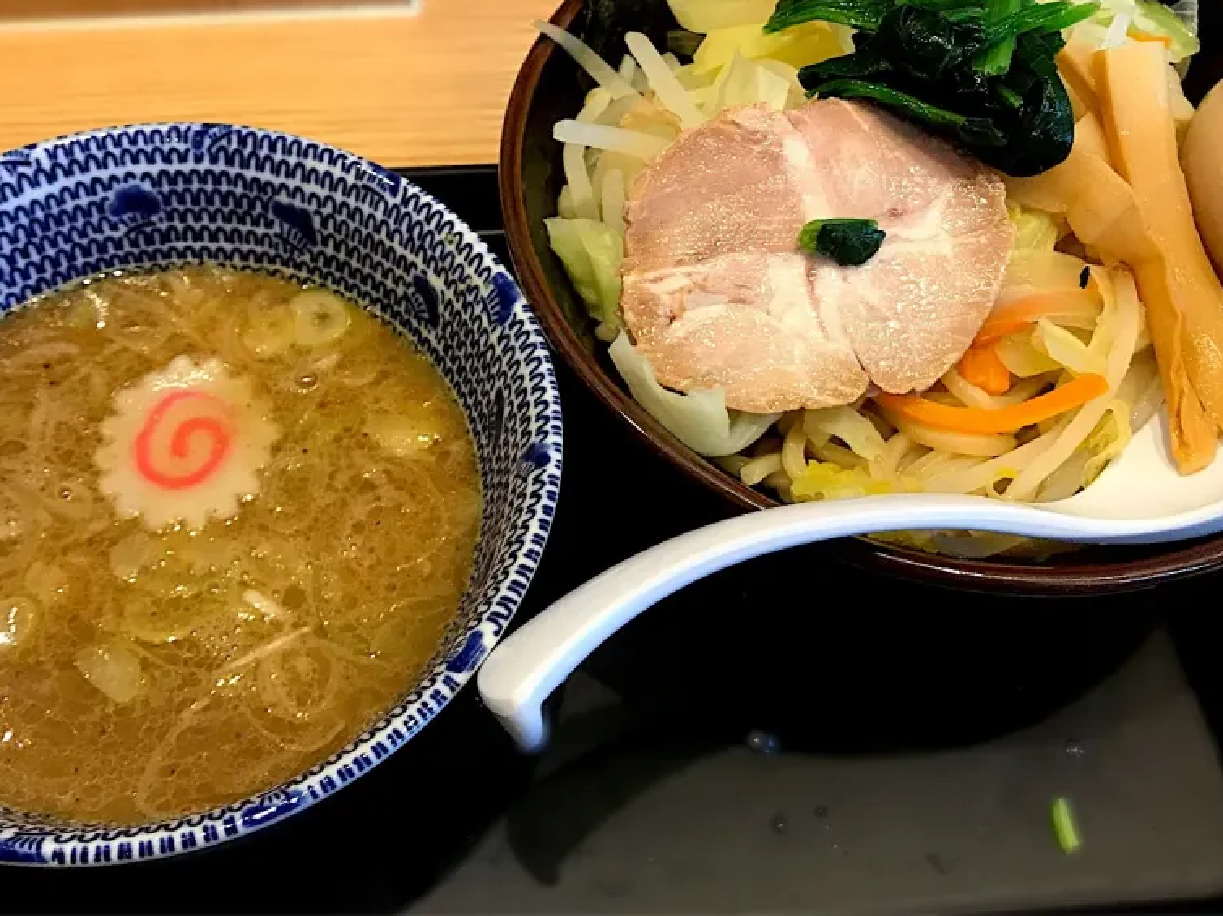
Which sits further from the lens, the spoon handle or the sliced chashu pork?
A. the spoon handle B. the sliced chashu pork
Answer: B.
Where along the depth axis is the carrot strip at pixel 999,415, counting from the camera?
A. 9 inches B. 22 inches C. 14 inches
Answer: C.
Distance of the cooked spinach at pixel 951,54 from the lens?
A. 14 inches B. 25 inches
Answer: A.
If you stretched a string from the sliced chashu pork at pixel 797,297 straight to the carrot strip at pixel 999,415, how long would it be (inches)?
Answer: 2 inches
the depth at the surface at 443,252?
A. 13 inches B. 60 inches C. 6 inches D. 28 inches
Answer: A.
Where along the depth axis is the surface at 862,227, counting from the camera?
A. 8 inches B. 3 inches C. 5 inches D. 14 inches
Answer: D.
